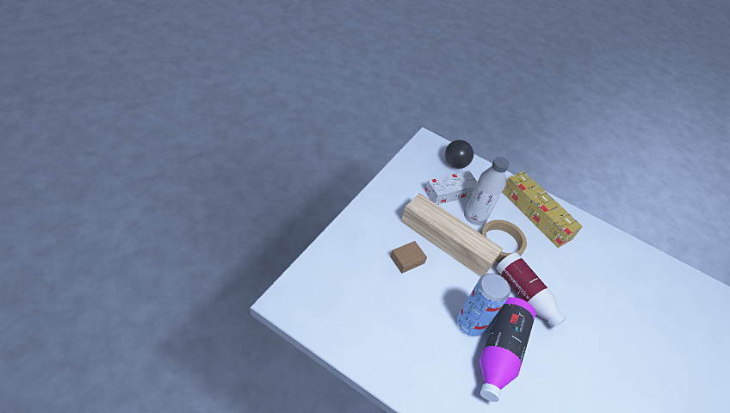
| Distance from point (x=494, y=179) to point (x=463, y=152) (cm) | 17 cm |
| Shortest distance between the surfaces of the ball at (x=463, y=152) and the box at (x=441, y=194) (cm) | 2 cm |
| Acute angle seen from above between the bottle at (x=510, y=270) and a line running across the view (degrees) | 60° |
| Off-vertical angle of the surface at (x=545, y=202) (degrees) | 90° |
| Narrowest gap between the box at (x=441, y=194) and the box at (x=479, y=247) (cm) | 4 cm |
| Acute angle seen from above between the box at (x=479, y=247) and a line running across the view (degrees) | 39° |
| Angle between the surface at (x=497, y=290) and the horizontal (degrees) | 0° |
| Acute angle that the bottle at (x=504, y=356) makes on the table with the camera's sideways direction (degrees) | 64° |
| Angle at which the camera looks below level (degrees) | 49° |
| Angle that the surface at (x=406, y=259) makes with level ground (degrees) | 1° |
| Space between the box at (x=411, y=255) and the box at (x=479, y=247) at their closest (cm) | 4 cm |
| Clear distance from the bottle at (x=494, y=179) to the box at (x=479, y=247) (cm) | 5 cm |
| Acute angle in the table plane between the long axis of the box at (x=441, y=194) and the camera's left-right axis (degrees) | 23° |
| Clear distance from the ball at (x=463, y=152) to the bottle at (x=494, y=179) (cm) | 9 cm |
